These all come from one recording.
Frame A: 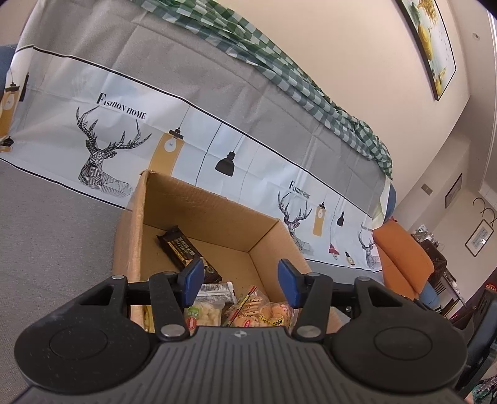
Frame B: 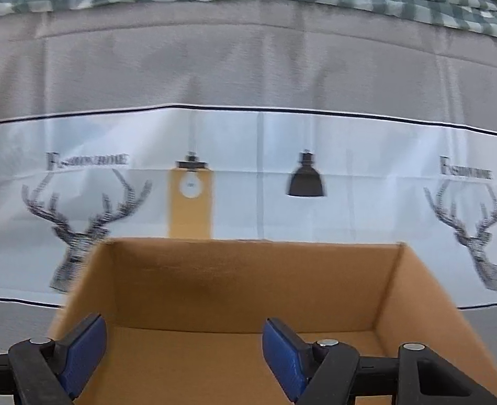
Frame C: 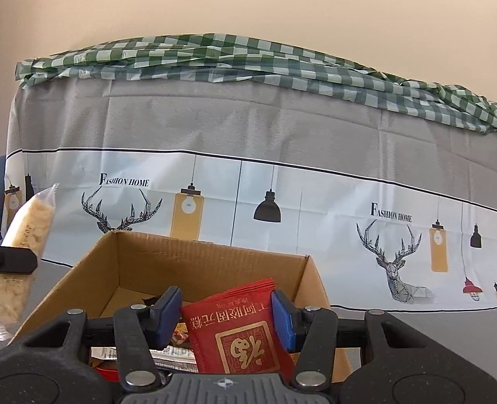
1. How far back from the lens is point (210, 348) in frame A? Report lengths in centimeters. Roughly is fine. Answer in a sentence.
In camera coordinates, point (210, 348) in frame A has a depth of 5 cm.
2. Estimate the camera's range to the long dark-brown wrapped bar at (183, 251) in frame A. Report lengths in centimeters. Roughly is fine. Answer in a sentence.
The distance between the lens and the long dark-brown wrapped bar at (183, 251) in frame A is 35 cm.
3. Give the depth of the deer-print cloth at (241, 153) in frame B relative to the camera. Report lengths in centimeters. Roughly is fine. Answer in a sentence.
The range from the camera to the deer-print cloth at (241, 153) in frame B is 55 cm.
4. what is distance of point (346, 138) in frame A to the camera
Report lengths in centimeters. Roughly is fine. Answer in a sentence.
Relative to the camera, point (346, 138) in frame A sits at a depth of 81 cm.
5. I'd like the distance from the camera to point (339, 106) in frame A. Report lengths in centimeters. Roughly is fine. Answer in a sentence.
The range from the camera to point (339, 106) in frame A is 85 cm.
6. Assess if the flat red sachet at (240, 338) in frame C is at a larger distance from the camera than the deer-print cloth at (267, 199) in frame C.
no
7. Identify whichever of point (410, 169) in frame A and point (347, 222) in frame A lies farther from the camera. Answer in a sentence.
Given point (410, 169) in frame A and point (347, 222) in frame A, the farther one from the lens is point (410, 169) in frame A.
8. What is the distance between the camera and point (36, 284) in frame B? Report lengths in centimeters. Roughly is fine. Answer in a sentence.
Relative to the camera, point (36, 284) in frame B sits at a depth of 44 cm.
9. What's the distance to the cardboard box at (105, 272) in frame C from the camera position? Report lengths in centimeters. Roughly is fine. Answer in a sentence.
Along the camera's viewing axis, the cardboard box at (105, 272) in frame C is 35 cm out.
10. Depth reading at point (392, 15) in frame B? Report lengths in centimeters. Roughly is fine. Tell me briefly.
The depth of point (392, 15) in frame B is 56 cm.
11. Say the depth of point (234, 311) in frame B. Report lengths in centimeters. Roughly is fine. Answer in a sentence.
Looking through the camera, point (234, 311) in frame B is about 35 cm away.
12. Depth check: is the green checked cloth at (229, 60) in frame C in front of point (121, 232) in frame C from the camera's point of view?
no
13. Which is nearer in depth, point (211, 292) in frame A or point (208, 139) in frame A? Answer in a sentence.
Checking point (211, 292) in frame A against point (208, 139) in frame A, the one with less depth is point (211, 292) in frame A.
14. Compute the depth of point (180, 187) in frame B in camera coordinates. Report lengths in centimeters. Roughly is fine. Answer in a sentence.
The z-distance from the camera to point (180, 187) in frame B is 54 cm.
